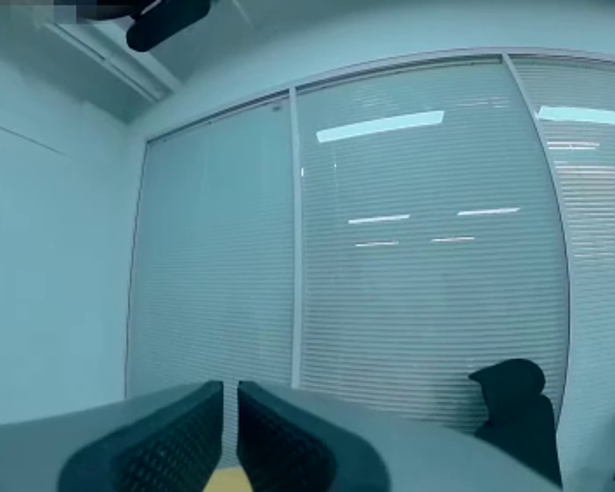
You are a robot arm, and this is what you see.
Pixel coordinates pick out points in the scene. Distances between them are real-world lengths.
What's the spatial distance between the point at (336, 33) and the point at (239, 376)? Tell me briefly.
It comes to 1.87 m.
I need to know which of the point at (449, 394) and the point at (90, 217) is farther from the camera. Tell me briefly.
The more distant is the point at (90, 217).
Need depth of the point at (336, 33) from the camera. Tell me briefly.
1.29 m, roughly.
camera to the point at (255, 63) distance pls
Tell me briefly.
The depth is 1.39 m.
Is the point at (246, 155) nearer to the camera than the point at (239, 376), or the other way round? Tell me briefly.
Looks like the point at (239, 376).
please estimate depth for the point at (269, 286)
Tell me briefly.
It's roughly 1.15 m from the lens.
